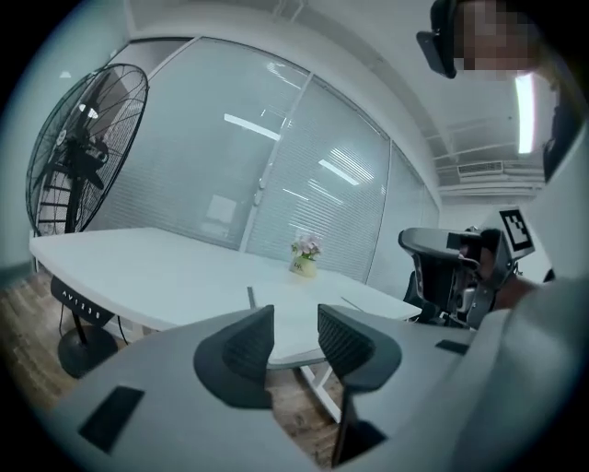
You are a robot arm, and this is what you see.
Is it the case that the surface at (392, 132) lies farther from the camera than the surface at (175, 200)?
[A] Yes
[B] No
[A] Yes
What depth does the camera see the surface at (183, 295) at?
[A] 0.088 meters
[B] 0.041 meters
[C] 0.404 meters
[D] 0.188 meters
[D] 0.188 meters
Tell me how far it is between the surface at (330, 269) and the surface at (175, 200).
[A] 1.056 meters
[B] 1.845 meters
[A] 1.056 meters
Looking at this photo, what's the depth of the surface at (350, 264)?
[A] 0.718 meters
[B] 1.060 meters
[B] 1.060 meters
